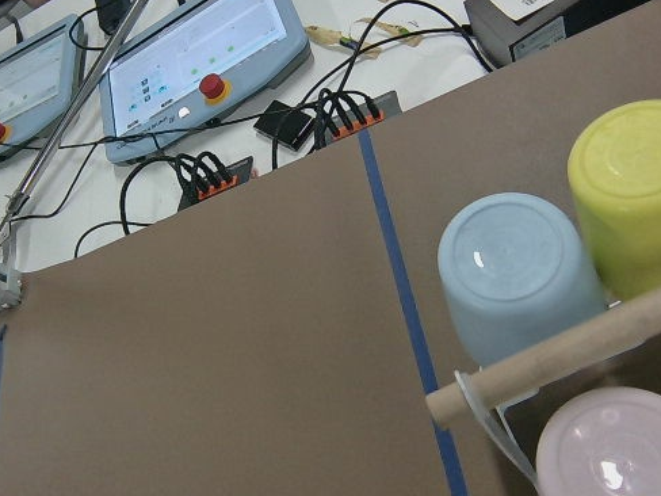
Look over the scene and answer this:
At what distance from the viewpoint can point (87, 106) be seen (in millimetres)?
886

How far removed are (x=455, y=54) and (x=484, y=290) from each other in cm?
46.0

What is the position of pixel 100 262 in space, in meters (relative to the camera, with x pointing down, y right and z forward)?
(0.014, -0.220, 0.592)

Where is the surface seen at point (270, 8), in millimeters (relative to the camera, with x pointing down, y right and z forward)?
(-301, -76, 774)

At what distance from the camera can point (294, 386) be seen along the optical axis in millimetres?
455

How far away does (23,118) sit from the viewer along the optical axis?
2.997 feet

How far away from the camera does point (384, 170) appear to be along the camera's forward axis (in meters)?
0.504

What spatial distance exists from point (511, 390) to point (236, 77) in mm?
604

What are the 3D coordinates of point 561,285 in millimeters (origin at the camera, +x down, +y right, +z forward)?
(14, 90, 250)

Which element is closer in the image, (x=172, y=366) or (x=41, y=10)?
(x=172, y=366)

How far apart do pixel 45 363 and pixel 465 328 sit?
435 mm

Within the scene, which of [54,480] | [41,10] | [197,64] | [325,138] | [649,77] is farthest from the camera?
[41,10]

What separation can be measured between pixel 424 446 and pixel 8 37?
1.075 meters

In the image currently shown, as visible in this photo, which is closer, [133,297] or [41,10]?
[133,297]

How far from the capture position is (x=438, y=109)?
0.508 metres

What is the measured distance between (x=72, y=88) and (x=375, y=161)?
23.11 inches

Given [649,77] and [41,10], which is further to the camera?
[41,10]

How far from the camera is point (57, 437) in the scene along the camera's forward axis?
20.63 inches

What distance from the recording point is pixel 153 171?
778 millimetres

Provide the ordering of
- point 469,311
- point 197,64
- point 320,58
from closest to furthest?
point 469,311
point 320,58
point 197,64

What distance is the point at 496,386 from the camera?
22.5 centimetres

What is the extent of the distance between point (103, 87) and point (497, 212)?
734 millimetres

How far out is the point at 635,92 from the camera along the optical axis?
445 mm
